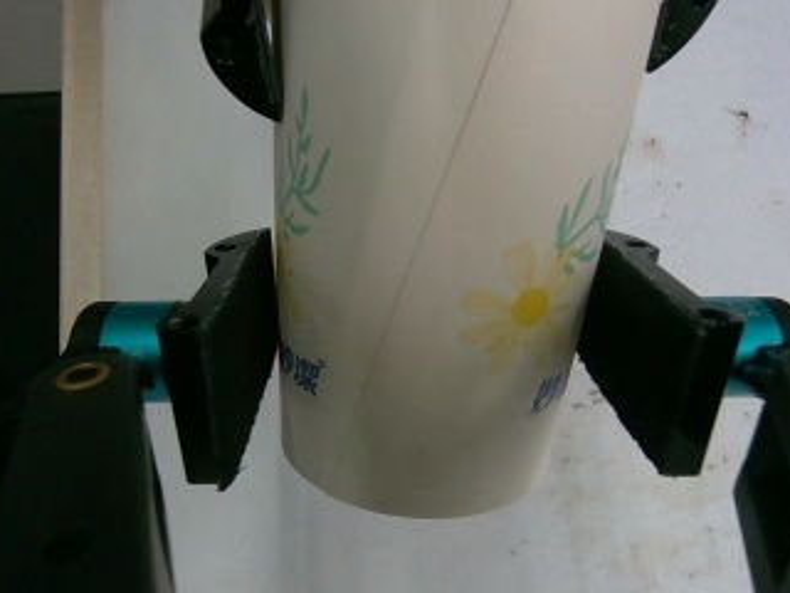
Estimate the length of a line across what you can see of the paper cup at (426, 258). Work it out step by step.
Actual size ≈ 4.6 cm
Endpoints: (280, 258), (596, 258)
Apparent size = 596 − 280 = 316 px
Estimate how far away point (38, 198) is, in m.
0.288
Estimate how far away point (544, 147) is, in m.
0.065
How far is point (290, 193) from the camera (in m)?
0.076
